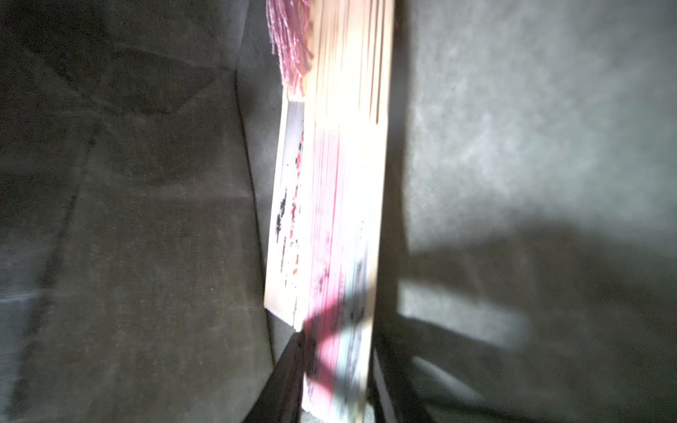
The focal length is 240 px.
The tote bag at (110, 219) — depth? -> Roughly 11.4 cm.
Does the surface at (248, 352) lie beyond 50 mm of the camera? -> Yes.
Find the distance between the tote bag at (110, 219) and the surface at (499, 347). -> Roughly 16.3 cm.
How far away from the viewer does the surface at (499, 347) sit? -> Roughly 6.2 cm.
